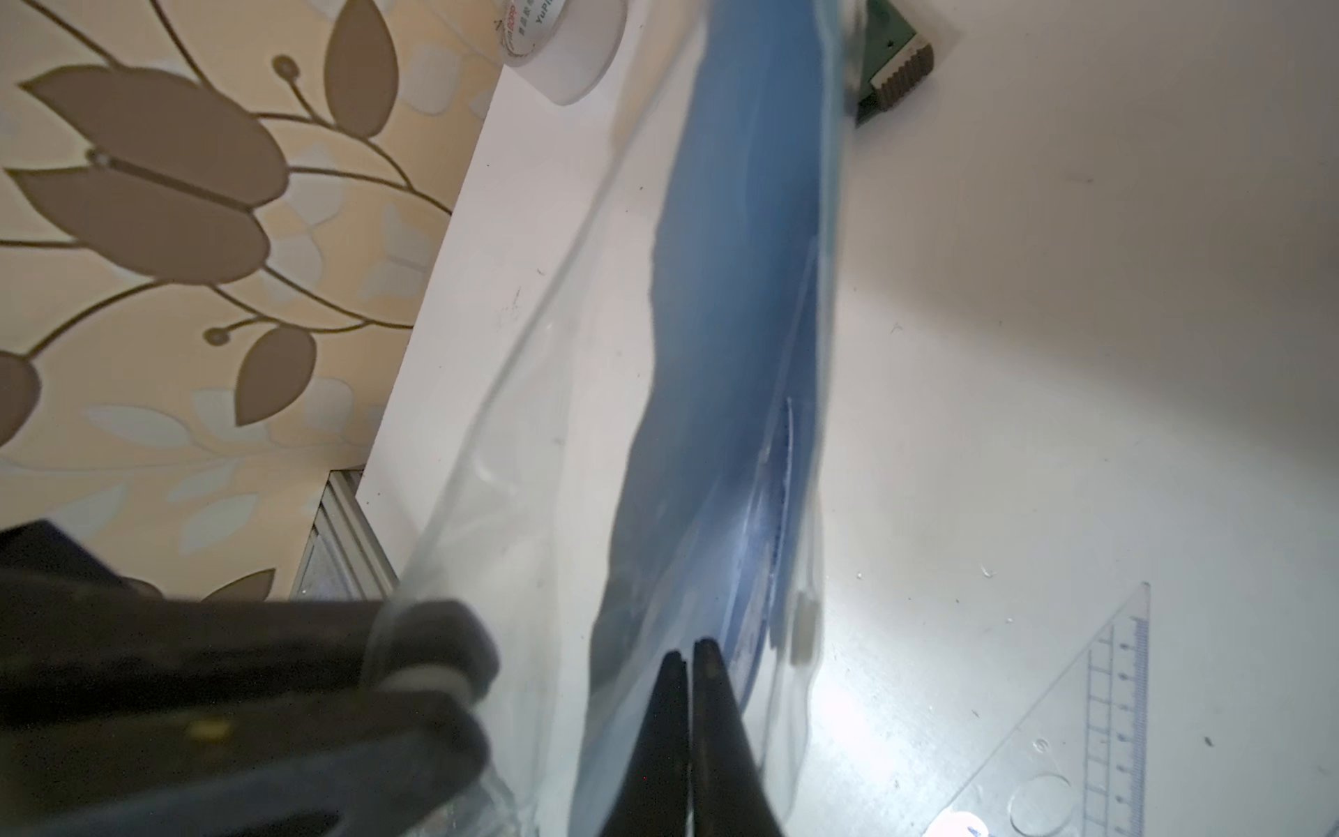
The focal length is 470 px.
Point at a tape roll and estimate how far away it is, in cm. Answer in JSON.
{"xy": [560, 36], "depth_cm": 33.1}
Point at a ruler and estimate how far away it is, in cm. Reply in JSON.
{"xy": [1057, 782], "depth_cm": 17.7}
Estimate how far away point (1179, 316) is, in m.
0.17
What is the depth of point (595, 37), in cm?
34.4
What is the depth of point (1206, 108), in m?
0.17
